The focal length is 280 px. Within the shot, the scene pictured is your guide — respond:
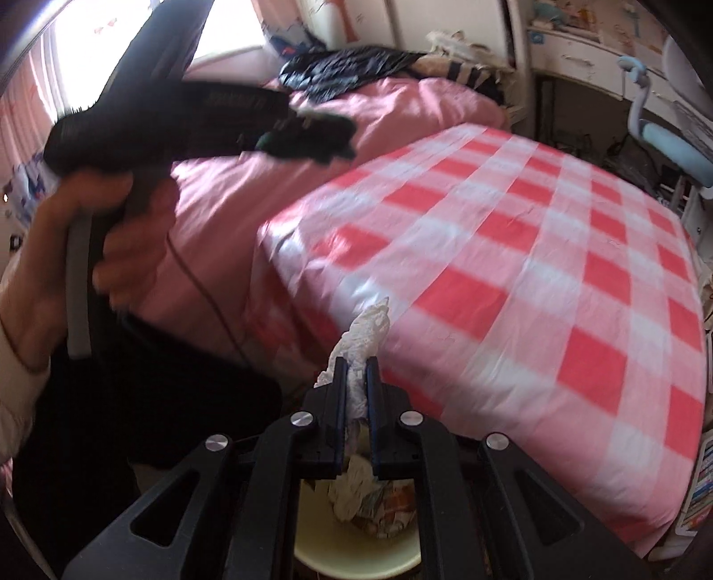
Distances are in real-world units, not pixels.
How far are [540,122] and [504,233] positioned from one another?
1.24 meters

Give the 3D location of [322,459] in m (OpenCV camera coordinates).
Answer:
(-0.009, 0.043, 0.064)

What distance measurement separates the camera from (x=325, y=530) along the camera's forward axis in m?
0.32

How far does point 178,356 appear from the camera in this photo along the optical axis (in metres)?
0.27

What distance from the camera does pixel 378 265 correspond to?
0.733ft

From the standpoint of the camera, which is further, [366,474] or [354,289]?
[366,474]

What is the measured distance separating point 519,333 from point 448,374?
0.194ft

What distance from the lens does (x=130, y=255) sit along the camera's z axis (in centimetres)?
10.6

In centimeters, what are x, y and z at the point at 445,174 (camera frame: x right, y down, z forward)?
(11.8, -16.5, 32.3)

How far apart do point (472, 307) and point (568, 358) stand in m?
0.08

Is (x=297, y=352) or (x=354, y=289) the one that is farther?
(x=297, y=352)

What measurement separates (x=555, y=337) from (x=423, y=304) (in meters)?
0.10

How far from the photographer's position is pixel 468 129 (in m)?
0.44

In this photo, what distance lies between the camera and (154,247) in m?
0.12

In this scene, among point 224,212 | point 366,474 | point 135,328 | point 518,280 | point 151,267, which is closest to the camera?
point 151,267

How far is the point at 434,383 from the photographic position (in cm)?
15.7

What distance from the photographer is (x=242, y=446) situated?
0.220 feet
